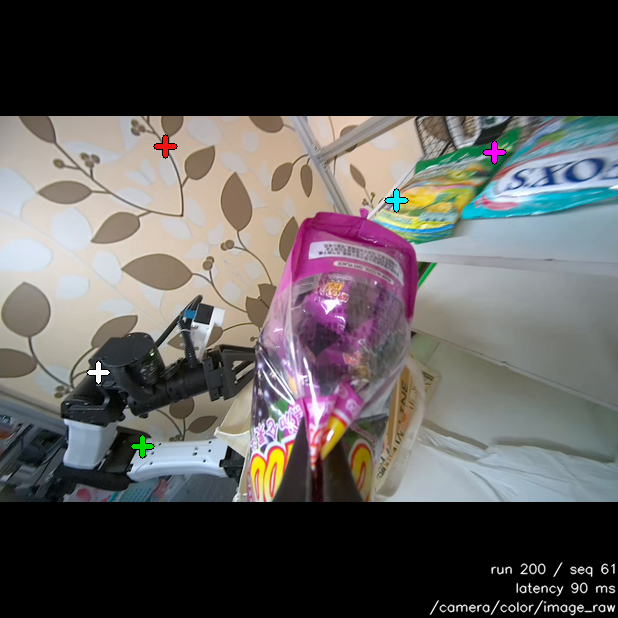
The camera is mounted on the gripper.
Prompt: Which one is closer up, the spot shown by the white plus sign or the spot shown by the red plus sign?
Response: the spot shown by the white plus sign

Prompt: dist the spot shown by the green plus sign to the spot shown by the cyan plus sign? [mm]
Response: ~629 millimeters

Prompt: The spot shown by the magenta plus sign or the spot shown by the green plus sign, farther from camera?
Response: the spot shown by the green plus sign

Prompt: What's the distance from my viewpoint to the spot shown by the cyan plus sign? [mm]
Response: ~300 millimeters

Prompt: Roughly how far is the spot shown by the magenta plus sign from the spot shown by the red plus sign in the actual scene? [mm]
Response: ~707 millimeters

